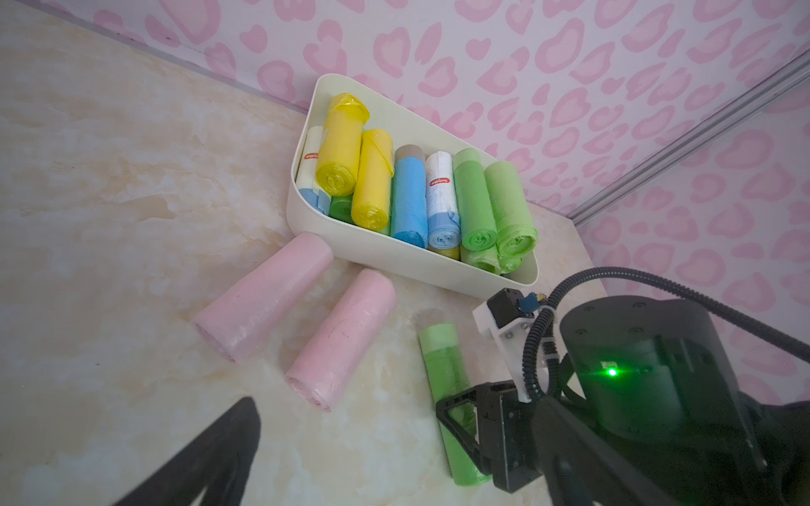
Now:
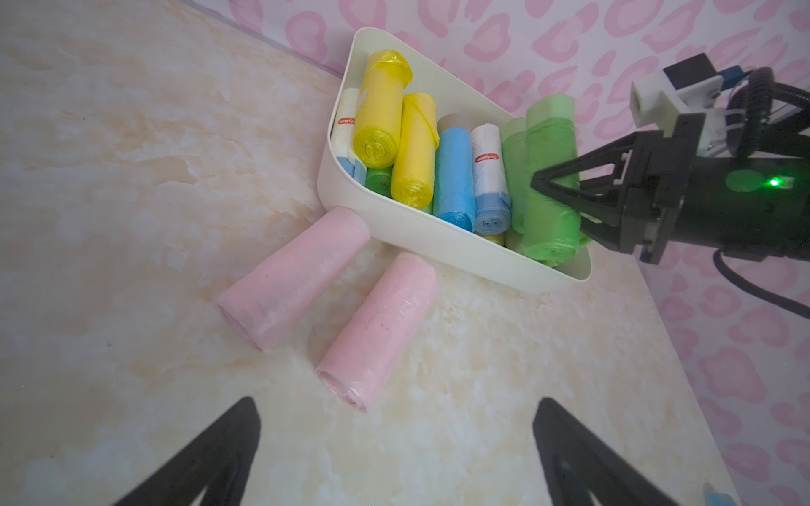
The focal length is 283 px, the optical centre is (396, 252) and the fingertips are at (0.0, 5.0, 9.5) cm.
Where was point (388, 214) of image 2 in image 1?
[348, 237]
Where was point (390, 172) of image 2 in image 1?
[350, 199]
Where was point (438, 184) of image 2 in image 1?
[393, 207]
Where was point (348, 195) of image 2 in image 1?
[312, 222]
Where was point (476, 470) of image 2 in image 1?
[437, 461]
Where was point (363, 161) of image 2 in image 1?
[326, 191]
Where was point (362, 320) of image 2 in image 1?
[325, 330]
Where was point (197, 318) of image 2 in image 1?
[177, 336]
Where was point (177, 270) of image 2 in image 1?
[158, 295]
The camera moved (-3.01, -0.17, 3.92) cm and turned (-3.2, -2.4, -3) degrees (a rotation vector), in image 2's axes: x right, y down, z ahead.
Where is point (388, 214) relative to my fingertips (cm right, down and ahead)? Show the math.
In image 1: (348, 237)
Lens distortion: small
Corrected for the turn = (348, 237) rotated by (3.2, 2.4, 3) degrees = (361, 219)
Parallax in x = 361 - 388 = -27 px
Pixels from centre = 361 - 396 = -35 px
Depth = (focal length * move right - pixels from centre * move ahead) / parallax = (283 * (-3.01) - (-35) * 3.92) / (-27) = (-851.83 - (-137.2)) / (-27) = -714.63 / (-27) = 26.5 cm
Right of the camera ~ -0.7 cm
Down from the camera ~ -3.3 cm
From the fingertips = (right, down, depth) - fingertips = (-0.7, -3.3, 26.5) - (0.0, 5.0, 9.5) = (-0.7, -8.3, 17.0) cm
Would closing now pinch that exact spot? no
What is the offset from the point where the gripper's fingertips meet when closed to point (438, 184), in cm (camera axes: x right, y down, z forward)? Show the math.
In image 1: (393, 207)
Lens distortion: small
Corrected for the turn = (393, 207) rotated by (3.2, 2.4, 3) degrees = (408, 191)
Parallax in x = 408 - 438 = -30 px
Pixels from centre = 408 - 396 = 12 px
Depth = (focal length * move right - pixels from centre * move ahead) / parallax = (283 * (-3.01) - 12 * 3.92) / (-30) = (-851.83 - 47.04) / (-30) = -898.87 / (-30) = 30.0 cm
Right of the camera ~ 4.5 cm
Down from the camera ~ -6.8 cm
From the fingertips = (right, down, depth) - fingertips = (4.5, -6.8, 30.0) - (0.0, 5.0, 9.5) = (4.5, -11.8, 20.5) cm
Would closing now pinch that exact spot? no
